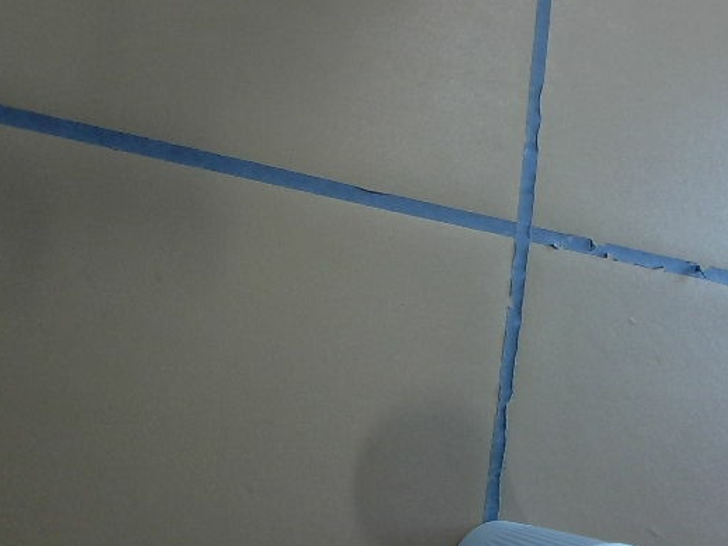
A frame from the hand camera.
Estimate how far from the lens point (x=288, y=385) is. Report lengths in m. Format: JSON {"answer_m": 0.347}
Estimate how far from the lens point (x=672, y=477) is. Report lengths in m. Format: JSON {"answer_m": 0.392}
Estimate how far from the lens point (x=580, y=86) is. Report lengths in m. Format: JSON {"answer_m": 0.413}
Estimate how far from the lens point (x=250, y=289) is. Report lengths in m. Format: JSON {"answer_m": 0.348}
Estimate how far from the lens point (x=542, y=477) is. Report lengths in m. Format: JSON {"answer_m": 0.373}
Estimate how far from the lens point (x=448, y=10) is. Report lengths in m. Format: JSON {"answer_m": 0.397}
